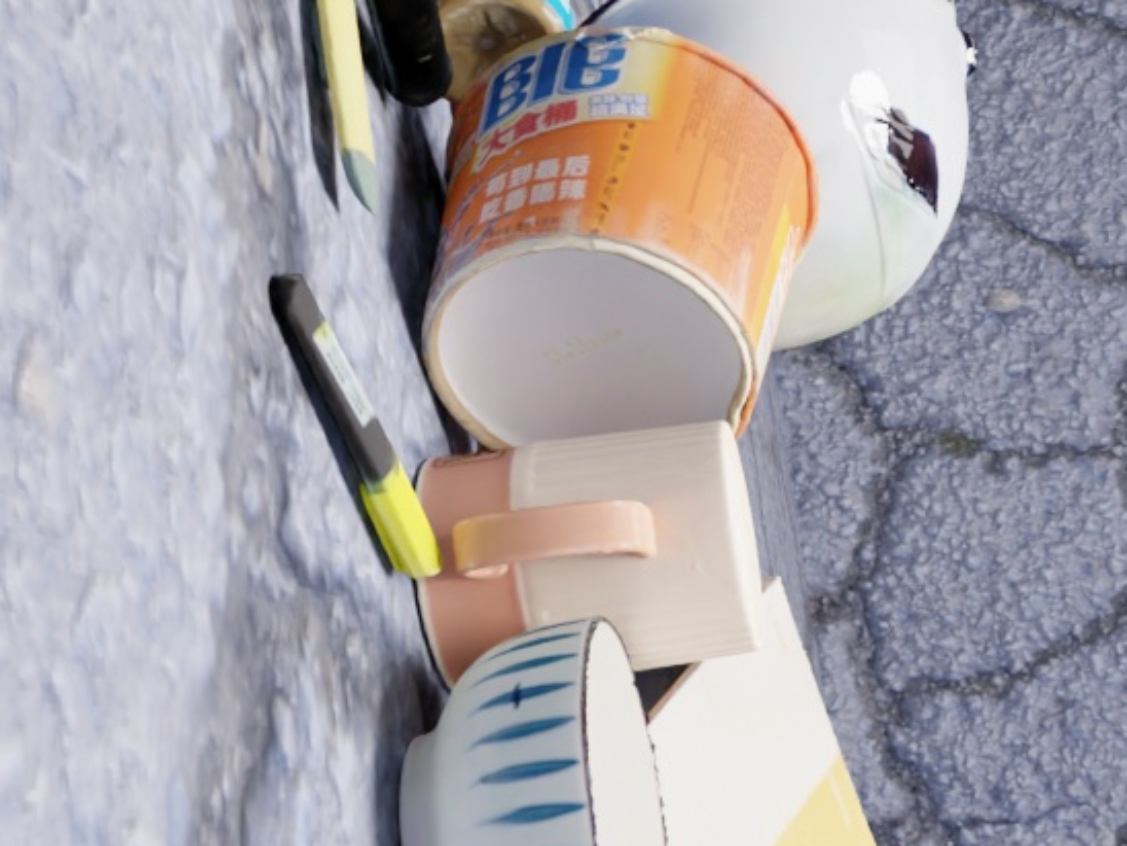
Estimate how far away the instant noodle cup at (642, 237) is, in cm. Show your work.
Edge pixels: (592, 26), (592, 437)
True span across the view: about 15.3 cm
Apparent span = 437 - 26 = 411 px
Focal length: about 1890 px
Depth = focal length * true span / apparent span = 1890 * 15.3 / 411 = 70.4 cm
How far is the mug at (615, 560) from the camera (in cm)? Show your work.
Edge pixels: (417, 584), (764, 584)
True span across the view: about 11.6 cm
Apparent span = 764 - 417 = 347 px
Depth = focal length * true span / apparent span = 1890 * 11.6 / 347 = 63.2 cm
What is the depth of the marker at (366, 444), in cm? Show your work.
Edge pixels: (281, 275), (423, 577)
True span across the view: about 9.9 cm
Apparent span = sqrt((423 - 281)^2 + (577 - 275)^2) = 334 px
Depth = focal length * true span / apparent span = 1890 * 9.9 / 334 = 56.0 cm
